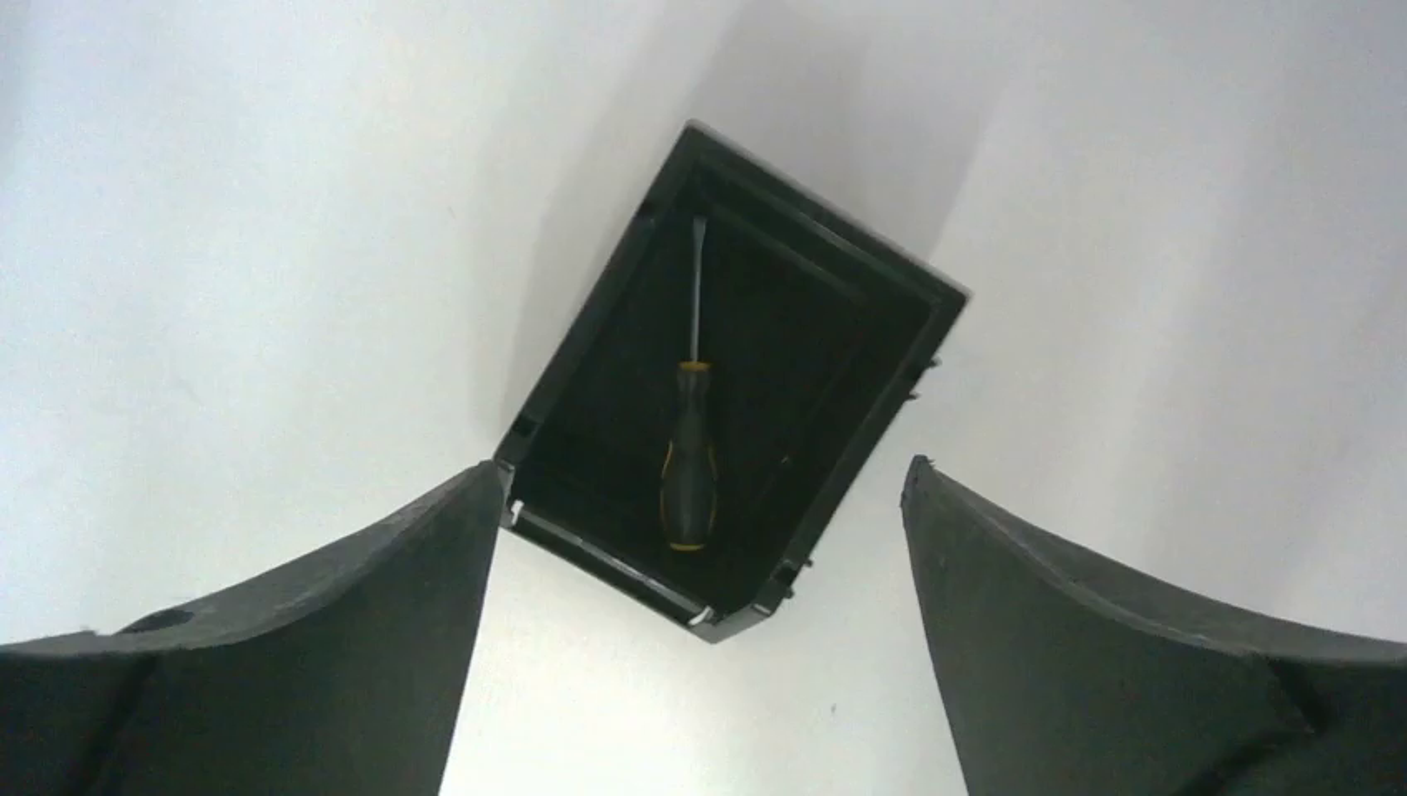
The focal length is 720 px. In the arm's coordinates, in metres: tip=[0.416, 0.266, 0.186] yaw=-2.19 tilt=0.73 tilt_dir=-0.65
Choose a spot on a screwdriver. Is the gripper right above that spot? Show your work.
Screwdriver: pixel (689, 398)
Going straight down, the gripper lands at: (695, 379)
Error right in the picture ≈ -0.003 m
Error up in the picture ≈ -0.008 m
Picture right, in the arm's axes = (cos(yaw), sin(yaw)) = (cos(-2.19), sin(-2.19)) = (-0.580, -0.814)
Picture up, in the arm's axes = (-sin(yaw), cos(yaw)) = (0.814, -0.580)
Move = error right × picture right + error up × picture up = -0.003 × (-0.580, -0.814) + (-0.008) × (0.814, -0.580) = (-0.005, 0.007) m
Goal = tip + move = (0.416, 0.266) + (-0.005, 0.007) = (0.411, 0.273) m
Length of the move = √((-0.005)² + 0.007²) = 0.009 m
Lined up (within 0.02 m)? 0.009 < 0.02, so yes
